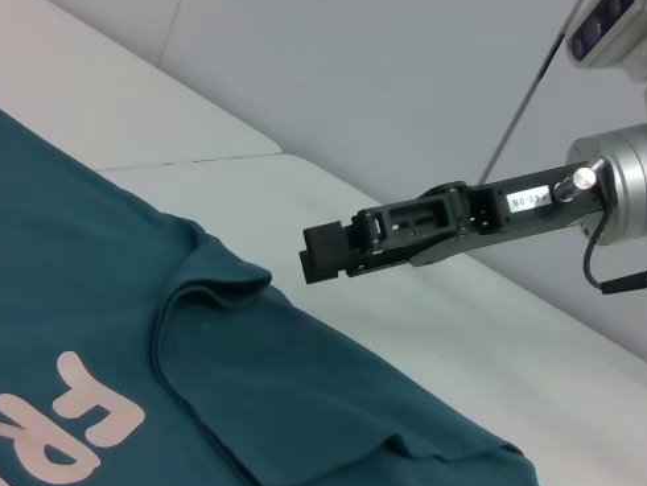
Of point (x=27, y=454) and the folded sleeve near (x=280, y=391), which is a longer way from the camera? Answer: The folded sleeve near (x=280, y=391).
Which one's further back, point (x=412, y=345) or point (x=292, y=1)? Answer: Point (x=292, y=1).
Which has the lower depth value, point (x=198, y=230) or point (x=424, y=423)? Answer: Point (x=424, y=423).
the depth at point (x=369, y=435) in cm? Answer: 39 centimetres.
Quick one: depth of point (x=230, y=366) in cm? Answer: 40 centimetres.
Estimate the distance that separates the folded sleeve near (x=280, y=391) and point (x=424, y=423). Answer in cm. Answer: 8 centimetres.
